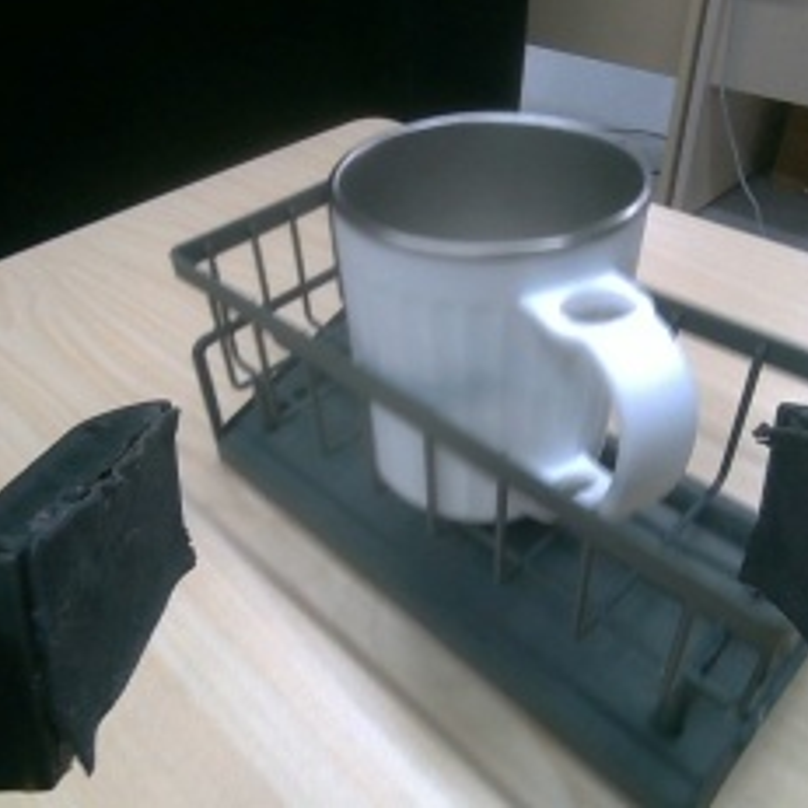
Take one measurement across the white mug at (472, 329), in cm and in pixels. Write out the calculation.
Real span ≈ 8.3 cm
Edge pixels: (351, 356), (645, 291)
Apparent span = √((645 - 351)² + (356 - 291)²) = 301 px
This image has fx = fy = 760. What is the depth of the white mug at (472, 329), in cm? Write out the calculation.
Distance = focal length × real span / apparent span = 760 × 8.3 / 301 = 21.0 cm
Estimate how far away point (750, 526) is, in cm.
24.9
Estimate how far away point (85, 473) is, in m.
0.076
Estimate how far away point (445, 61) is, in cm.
147.5
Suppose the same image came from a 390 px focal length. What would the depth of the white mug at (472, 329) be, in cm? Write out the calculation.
Distance = focal length × real span / apparent span = 390 × 8.3 / 301 = 10.8 cm
